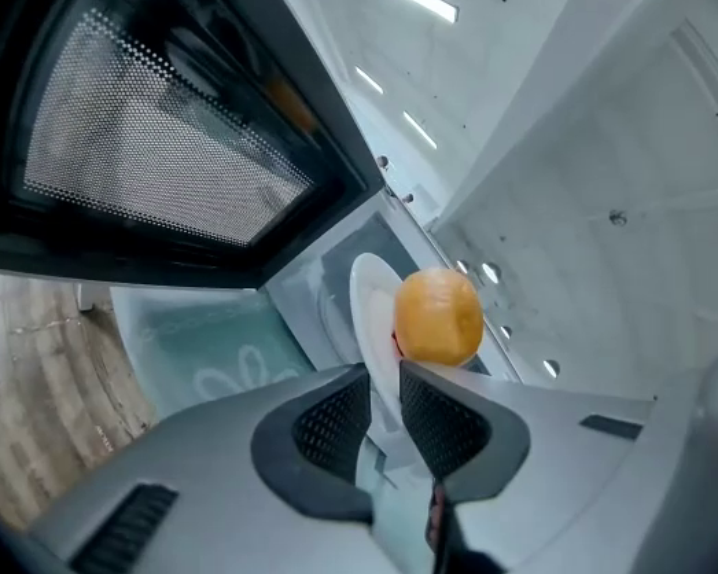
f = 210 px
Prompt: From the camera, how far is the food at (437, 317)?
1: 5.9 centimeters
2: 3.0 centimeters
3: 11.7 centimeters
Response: 3

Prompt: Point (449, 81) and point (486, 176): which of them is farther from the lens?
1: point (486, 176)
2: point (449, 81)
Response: 2

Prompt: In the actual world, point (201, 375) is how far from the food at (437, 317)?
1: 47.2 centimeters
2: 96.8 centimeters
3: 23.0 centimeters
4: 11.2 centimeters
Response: 3

